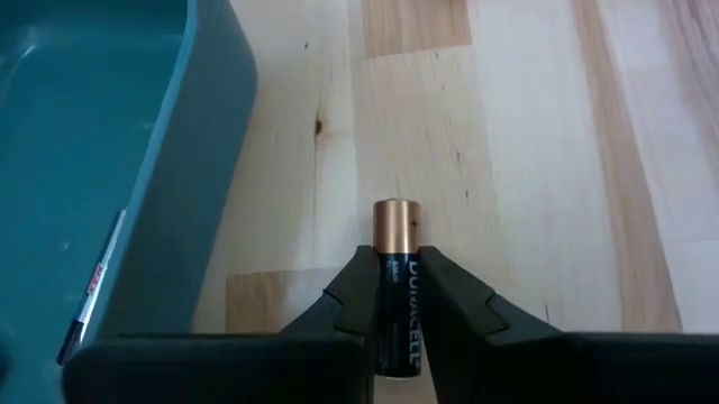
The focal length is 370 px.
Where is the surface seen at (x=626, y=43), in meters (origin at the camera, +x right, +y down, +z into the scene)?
(0.089, -0.055, 0.122)

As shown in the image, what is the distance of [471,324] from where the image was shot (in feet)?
0.209

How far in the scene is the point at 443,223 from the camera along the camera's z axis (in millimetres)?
117

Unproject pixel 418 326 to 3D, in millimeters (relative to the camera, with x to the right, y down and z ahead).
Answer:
(15, 32, 96)

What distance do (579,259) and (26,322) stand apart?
0.188m

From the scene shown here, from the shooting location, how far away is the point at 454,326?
71mm

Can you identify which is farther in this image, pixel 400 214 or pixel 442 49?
pixel 442 49

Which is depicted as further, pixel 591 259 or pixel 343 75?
pixel 343 75

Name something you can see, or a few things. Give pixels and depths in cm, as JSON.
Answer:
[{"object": "table", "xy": [507, 134], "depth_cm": 12.1}, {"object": "teal bin", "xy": [101, 168], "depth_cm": 13.8}]

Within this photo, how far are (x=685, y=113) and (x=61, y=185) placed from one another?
221 mm

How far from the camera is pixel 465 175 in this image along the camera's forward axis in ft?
0.392

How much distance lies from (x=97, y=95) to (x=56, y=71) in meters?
0.025

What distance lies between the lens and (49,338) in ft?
0.413

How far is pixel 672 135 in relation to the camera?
0.369 ft

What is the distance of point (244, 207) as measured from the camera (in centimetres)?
12.9

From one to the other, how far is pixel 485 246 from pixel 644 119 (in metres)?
0.065

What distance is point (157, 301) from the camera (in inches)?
3.39
